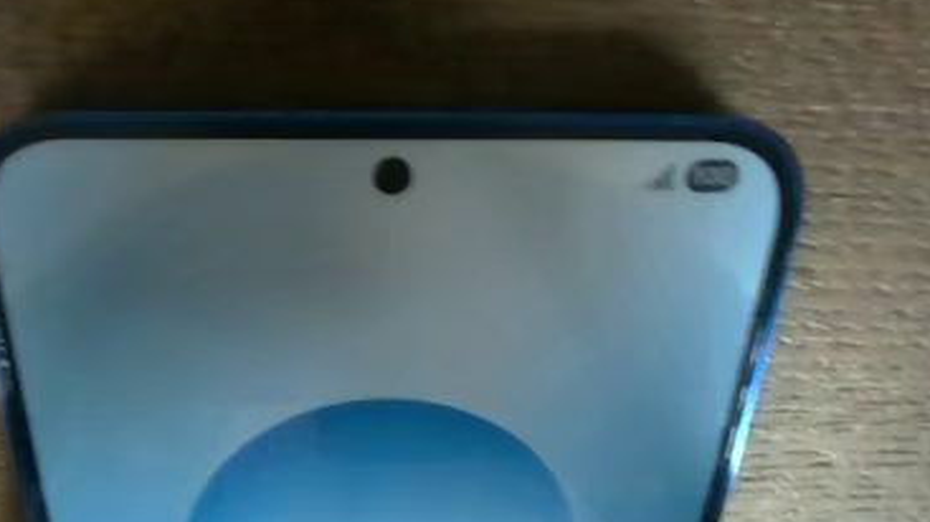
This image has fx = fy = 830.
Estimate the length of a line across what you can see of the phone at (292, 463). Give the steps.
Real size ≈ 7.6 cm
Opposite edges: (16, 463), (736, 463)
Size in the image = 736 - 16 = 720 px
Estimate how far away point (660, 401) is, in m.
0.08
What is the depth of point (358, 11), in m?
0.07
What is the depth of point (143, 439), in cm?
8.3
